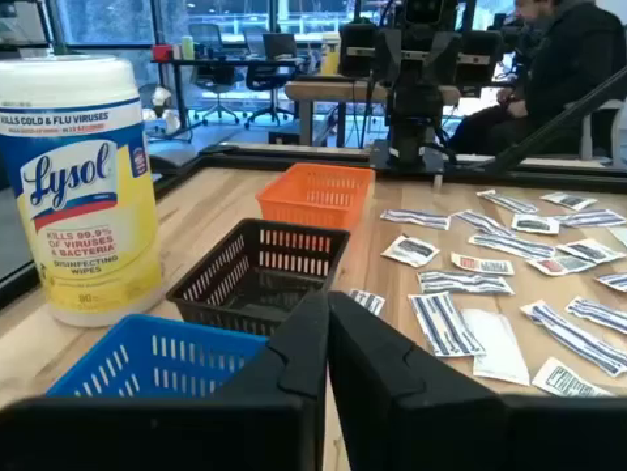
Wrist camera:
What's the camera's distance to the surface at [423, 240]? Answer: Depth: 53.4cm.
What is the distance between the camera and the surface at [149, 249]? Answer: Somewhere near 37.2cm.
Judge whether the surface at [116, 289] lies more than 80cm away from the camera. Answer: no
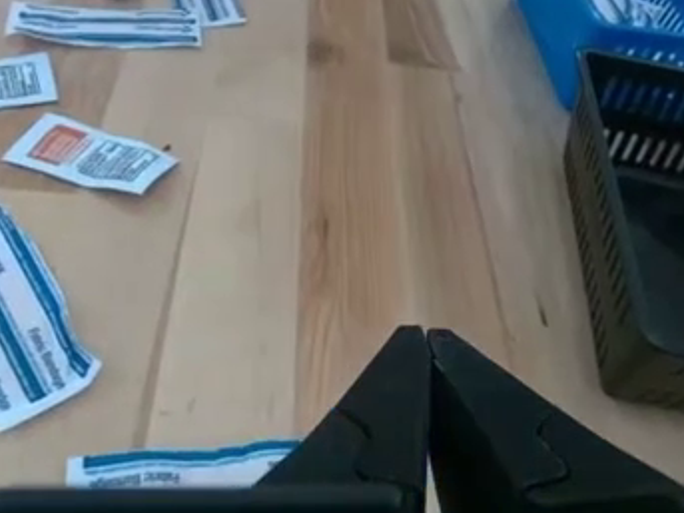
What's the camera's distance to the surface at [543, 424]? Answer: Depth: 7.1cm.
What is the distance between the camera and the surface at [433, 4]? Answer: Somewhere near 38.2cm.
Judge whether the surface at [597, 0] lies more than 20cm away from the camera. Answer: yes
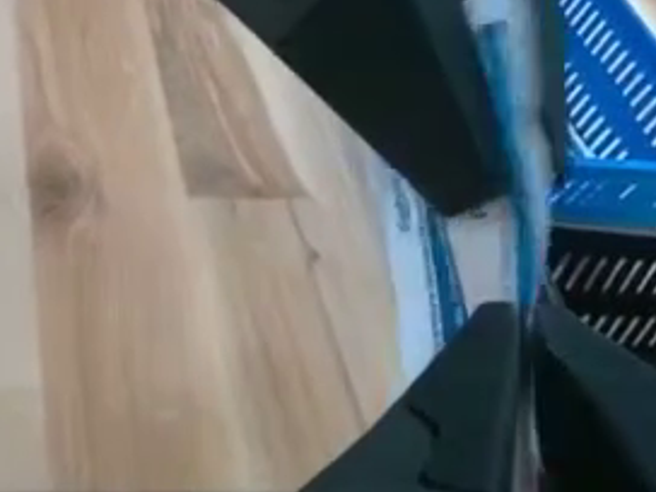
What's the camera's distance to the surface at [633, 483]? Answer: Depth: 6.3cm.
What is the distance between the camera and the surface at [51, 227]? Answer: Somewhere near 22.3cm.
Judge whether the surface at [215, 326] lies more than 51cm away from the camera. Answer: no
